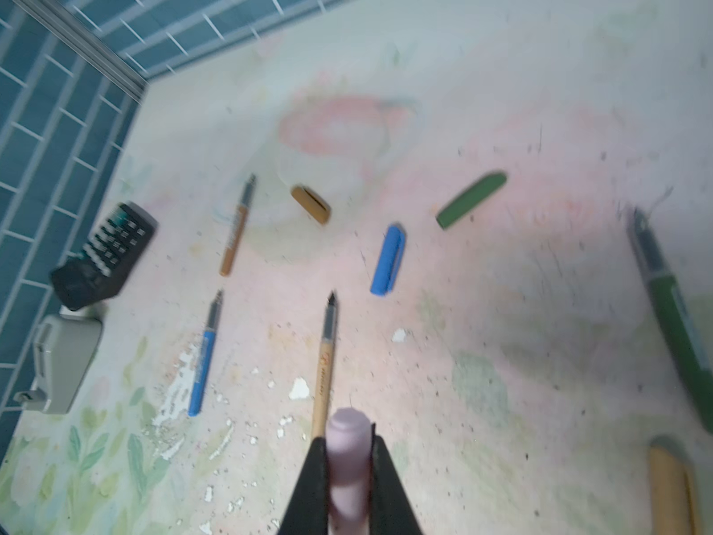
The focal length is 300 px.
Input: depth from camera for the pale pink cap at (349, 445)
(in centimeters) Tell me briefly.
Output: Close to 8.0 centimetres.
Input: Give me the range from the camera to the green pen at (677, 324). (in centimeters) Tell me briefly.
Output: Estimated at 17.5 centimetres.
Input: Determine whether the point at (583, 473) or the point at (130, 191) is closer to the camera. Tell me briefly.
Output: The point at (583, 473) sits closer.
